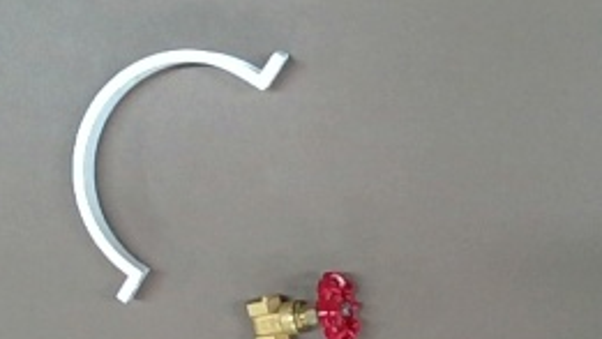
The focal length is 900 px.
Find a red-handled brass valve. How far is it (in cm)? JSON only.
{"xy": [280, 319], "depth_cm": 60.8}
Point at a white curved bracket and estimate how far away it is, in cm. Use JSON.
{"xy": [183, 58], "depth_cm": 58.8}
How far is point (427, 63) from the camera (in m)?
0.591
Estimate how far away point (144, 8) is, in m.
0.602
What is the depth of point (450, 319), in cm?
62.2
